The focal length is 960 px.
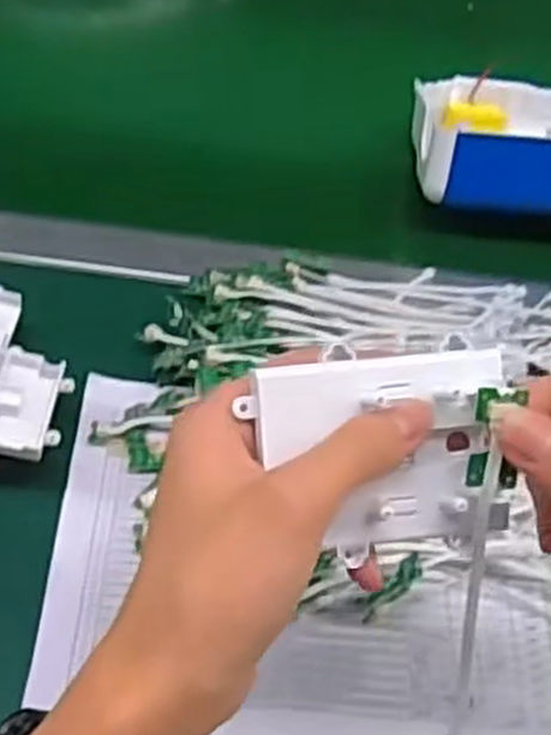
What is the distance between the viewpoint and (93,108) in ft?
3.456

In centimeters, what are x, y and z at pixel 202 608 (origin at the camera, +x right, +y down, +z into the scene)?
(-2.1, 6.8, 26.3)

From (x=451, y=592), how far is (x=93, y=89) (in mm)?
754

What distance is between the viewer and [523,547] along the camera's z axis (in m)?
0.464

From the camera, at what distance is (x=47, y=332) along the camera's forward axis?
1.760ft

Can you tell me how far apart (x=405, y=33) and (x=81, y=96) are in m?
0.341

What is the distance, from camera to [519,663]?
0.439 meters

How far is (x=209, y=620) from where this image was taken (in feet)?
0.859

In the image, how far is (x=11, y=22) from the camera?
1001 mm

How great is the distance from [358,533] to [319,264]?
315 millimetres

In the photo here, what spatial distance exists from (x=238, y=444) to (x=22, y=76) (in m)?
0.840

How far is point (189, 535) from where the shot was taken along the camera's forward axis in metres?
0.275

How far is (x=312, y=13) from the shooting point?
0.947 meters

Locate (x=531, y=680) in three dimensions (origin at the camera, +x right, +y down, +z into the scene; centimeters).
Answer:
(11.8, 14.5, 43.4)

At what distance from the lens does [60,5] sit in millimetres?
989

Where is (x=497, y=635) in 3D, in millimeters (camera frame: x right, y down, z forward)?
(106, 129, 450)

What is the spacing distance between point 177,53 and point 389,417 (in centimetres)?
79.7

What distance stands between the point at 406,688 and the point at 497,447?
181 millimetres
